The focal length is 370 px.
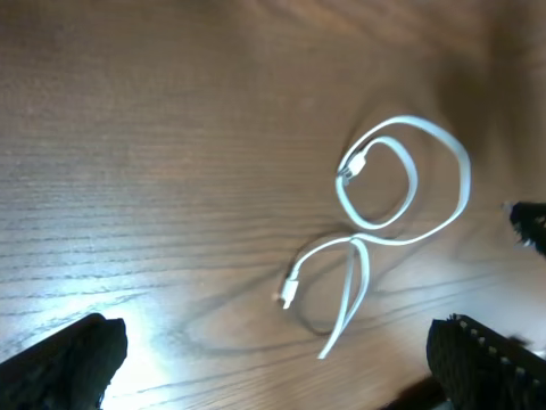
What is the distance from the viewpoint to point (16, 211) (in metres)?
0.193

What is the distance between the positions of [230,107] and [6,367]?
0.202m

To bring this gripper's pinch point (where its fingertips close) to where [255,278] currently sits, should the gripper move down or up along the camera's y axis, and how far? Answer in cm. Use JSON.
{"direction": "down", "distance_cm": 2.2}

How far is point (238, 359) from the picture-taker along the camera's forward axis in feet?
0.956

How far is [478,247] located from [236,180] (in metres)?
0.353

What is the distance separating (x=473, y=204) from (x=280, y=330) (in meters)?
0.282

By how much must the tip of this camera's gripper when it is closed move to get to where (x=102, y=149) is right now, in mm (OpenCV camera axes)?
(-96, -65, 113)

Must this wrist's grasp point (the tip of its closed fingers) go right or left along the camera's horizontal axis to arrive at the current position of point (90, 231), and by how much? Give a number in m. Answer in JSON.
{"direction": "left", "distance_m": 0.106}

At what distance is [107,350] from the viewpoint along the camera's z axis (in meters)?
0.095

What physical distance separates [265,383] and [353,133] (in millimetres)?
222

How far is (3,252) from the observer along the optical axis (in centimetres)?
19.4

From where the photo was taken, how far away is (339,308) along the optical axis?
34.2 centimetres

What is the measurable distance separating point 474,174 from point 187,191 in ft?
1.114

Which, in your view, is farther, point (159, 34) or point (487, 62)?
point (487, 62)

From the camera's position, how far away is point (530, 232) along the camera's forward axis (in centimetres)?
24.3

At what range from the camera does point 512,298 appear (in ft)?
1.791

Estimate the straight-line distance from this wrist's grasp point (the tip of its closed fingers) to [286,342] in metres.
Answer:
0.235

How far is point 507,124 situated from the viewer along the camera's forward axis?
434 millimetres

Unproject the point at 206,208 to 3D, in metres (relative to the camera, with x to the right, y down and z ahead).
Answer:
(-0.045, 0.003, 0.250)

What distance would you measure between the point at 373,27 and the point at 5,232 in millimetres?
289

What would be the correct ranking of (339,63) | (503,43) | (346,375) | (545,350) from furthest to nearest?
(545,350), (503,43), (346,375), (339,63)

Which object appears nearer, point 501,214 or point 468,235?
point 468,235

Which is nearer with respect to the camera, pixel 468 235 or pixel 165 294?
pixel 165 294

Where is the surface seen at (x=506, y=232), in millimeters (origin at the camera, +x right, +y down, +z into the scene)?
(315, 38, 490)

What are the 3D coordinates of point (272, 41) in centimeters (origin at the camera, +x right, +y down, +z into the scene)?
(0.0, -11.1, 25.0)

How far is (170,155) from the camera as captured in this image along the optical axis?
230mm

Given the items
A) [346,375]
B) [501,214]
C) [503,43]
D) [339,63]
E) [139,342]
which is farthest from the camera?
[501,214]
